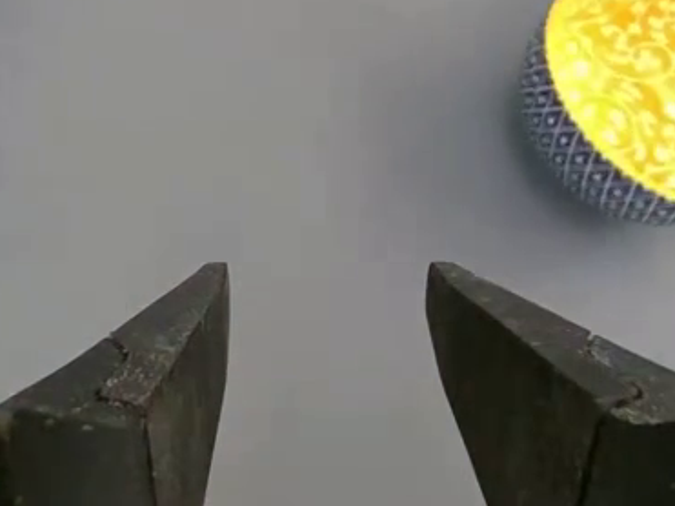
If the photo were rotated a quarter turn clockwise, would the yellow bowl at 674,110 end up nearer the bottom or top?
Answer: Bottom
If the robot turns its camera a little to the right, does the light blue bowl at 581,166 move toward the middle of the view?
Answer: Yes
